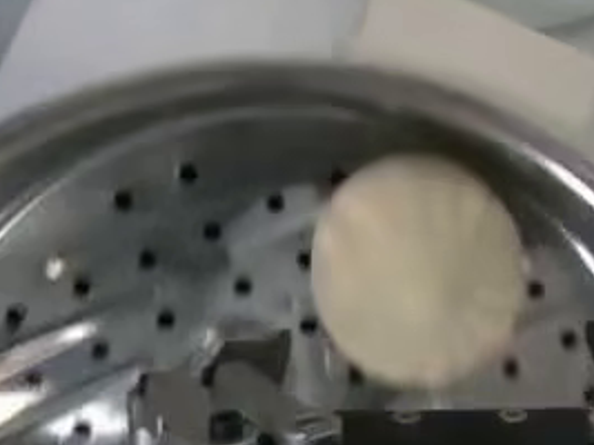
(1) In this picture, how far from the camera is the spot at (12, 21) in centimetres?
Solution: 93.1
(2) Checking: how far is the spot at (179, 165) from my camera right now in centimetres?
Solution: 27.4
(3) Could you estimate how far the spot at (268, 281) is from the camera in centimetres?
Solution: 27.4
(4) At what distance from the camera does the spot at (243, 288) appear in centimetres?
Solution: 27.6
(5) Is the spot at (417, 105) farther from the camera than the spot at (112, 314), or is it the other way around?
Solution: spot at (112, 314)
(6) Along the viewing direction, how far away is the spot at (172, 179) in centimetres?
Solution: 27.4
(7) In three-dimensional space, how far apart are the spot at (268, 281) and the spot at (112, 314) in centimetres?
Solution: 5.6
